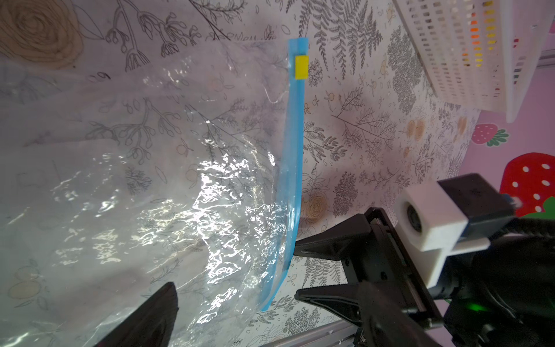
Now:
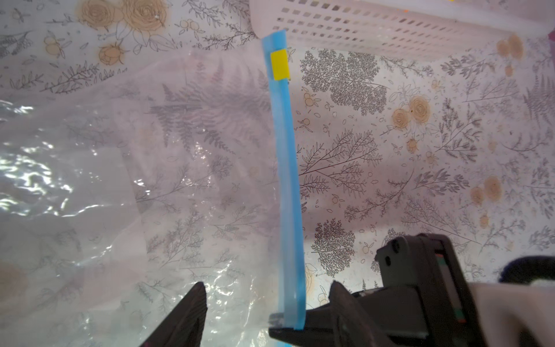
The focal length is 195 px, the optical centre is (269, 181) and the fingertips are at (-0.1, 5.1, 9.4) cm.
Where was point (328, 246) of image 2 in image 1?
[342, 192]
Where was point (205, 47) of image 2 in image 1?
out of view
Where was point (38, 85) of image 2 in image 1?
out of view
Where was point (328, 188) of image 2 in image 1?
[361, 149]
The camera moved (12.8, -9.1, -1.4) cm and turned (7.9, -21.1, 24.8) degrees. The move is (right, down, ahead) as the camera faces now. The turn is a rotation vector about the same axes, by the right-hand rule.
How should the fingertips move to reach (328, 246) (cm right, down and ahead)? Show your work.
Same point in image 1: (342, 192)
Lens distortion: small
Without the rotation = (342, 192) rotated by (-7.9, 21.1, -24.8) degrees = (444, 167)
Disparity in x = 444 - 328 = 116 px
Pixels from centre = 444 - 269 = 175 px
Depth = (focal length × move right - pixels from centre × move ahead) / disparity = (195 × 12.8 - 175 × (-1.4)) / 116 = (2496 - (-245)) / 116 = 2741 / 116 = 23.6 cm
Right of the camera ≈ 7.1 cm
Down from the camera ≈ 7.3 cm
Offset = (right, down, depth) - fingertips = (7.1, 7.3, 23.6) - (-0.1, 5.1, 9.4) = (7.2, 2.2, 14.2) cm
Between the fingers? no
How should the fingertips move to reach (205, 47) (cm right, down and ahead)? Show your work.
Same point in image 1: out of view, so can't triangulate
Depth ≈ 21.4 cm
Right of the camera ≈ -7.1 cm
Down from the camera ≈ -13.9 cm
Offset = (right, down, depth) - fingertips = (-7.1, -13.9, 21.4) - (-0.1, 5.1, 9.4) = (-7.0, -19.0, 12.0) cm
Between the fingers? no
